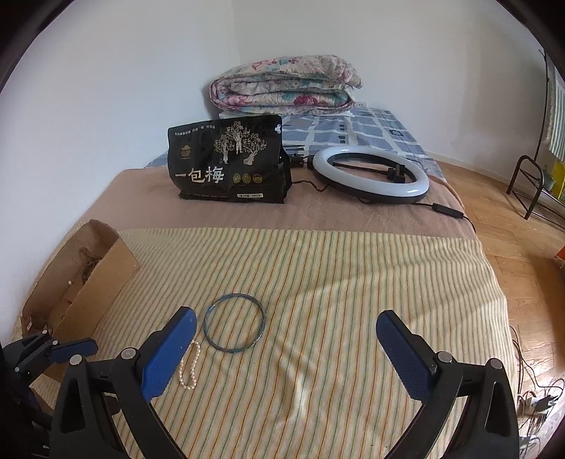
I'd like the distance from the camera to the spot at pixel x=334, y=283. 24.0 centimeters
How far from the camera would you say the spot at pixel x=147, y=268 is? 28.3 centimeters
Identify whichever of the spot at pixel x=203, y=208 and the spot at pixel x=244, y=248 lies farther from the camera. The spot at pixel x=203, y=208
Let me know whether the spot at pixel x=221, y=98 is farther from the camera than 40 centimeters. Yes
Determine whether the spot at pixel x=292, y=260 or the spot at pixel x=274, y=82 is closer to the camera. The spot at pixel x=292, y=260
